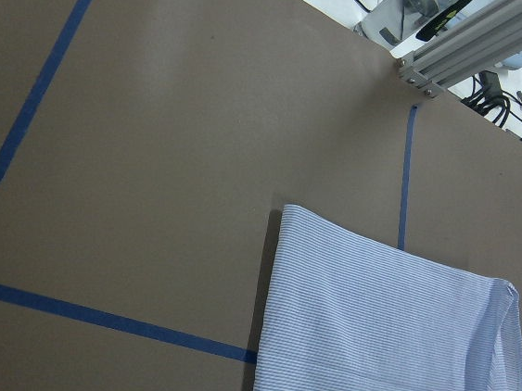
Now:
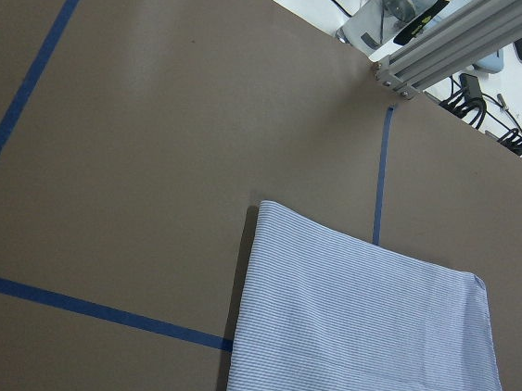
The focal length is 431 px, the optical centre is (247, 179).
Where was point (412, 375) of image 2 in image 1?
[440, 387]
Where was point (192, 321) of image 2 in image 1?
[215, 332]
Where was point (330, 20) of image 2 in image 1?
[348, 15]
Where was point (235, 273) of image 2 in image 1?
[259, 281]
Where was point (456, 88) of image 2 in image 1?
[478, 86]
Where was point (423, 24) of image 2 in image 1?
[447, 19]
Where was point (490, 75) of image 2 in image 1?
[509, 72]
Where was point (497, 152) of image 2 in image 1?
[521, 152]
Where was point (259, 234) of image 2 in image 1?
[283, 240]
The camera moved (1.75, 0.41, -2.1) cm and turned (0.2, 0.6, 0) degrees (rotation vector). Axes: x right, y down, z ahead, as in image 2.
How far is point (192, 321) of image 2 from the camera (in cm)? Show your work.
Match in image 1: (215, 332)
Lens distortion: small
Corrected for the turn = (215, 332) rotated by (-0.2, -0.6, 0) degrees = (210, 334)
Shift in x = 210 - 192 = 18 px
Pixels from centre = 210 - 247 = -37 px
Depth = (focal length * move right - pixels from centre * move ahead) / shift = (431 * 1.75 - (-37) * (-2.1)) / 18 = (754.25 - 77.7) / 18 = 676.55 / 18 = 37.6 cm
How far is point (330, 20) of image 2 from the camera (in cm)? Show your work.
Match in image 1: (348, 15)
Lens distortion: small
Corrected for the turn = (348, 15) rotated by (-0.2, -0.6, 0) degrees = (343, 17)
Shift in x = 343 - 330 = 13 px
Pixels from centre = 343 - 247 = 96 px
Depth = (focal length * move right - pixels from centre * move ahead) / shift = (431 * 1.75 - 96 * (-2.1)) / 13 = (754.25 - (-201.6)) / 13 = 955.85 / 13 = 73.5 cm
